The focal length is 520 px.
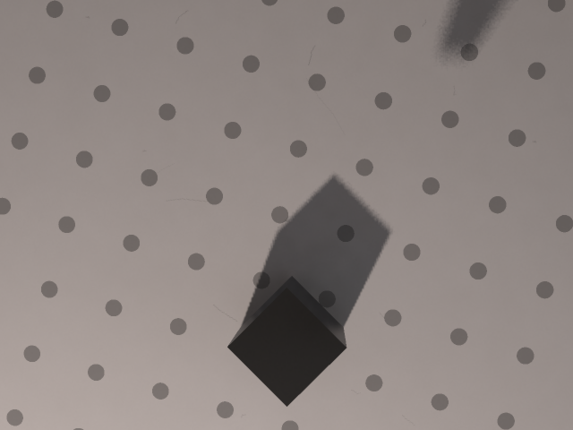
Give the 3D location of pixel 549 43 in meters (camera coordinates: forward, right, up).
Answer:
(0.248, 0.129, 0.084)

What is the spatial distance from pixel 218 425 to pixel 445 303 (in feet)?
0.428

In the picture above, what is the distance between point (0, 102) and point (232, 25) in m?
0.124

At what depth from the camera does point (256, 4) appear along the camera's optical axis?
0.258 m

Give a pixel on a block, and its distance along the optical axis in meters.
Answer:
(289, 340), 0.223 meters

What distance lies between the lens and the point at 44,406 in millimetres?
270

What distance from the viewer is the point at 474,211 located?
0.828 ft

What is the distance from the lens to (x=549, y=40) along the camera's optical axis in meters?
0.248

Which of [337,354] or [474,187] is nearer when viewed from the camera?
[337,354]

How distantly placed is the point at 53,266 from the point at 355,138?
0.546 feet

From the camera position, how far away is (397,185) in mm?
255

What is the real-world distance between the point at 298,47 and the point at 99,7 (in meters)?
0.102

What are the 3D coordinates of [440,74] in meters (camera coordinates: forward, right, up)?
(0.252, 0.076, 0.069)

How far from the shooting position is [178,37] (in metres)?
0.261

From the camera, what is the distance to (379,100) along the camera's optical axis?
25.4 centimetres

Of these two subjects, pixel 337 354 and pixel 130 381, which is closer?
pixel 337 354

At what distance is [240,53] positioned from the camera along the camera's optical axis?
25.9 cm
